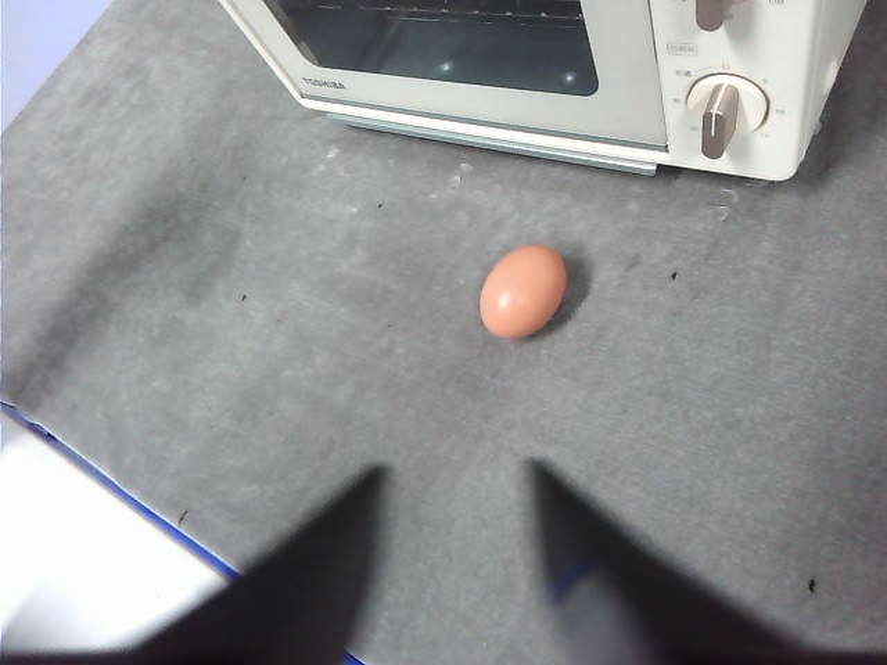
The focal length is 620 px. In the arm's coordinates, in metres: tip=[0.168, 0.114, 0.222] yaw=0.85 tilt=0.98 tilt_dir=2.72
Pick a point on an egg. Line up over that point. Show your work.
Egg: at (525, 291)
Going straight down, the gripper lands at: (632, 614)
Gap right in the picture ≈ -0.028 m
Gap up in the picture ≈ 0.156 m
Picture right, in the arm's axes = (cos(yaw), sin(yaw)) = (cos(0.85), sin(0.85)) = (0.660, 0.751)
Picture up, in the arm's axes = (-sin(yaw), cos(yaw)) = (-0.751, 0.660)
Move = gap right * picture right + gap up * picture up = -0.028 * (0.660, 0.751) + 0.156 * (-0.751, 0.660) = (-0.136, 0.082) m
New position = tip + move = (0.168, 0.114) + (-0.136, 0.082) = (0.032, 0.196) m
Length of the move = sqrt((-0.136)^2 + 0.082^2) = 0.159 m
Lined up before moving (within 0.02 m)? 0.159 >= 0.02, so no
